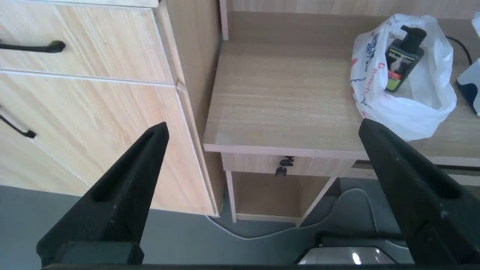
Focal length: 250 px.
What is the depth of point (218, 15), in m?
0.609
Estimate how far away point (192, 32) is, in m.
0.437
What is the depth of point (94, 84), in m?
0.434
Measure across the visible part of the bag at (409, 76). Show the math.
True size ≈ 20.5 cm
Endpoints: (350, 81), (450, 73)
Size in the image = √((450 - 350)² + (81 - 73)²) = 100 px
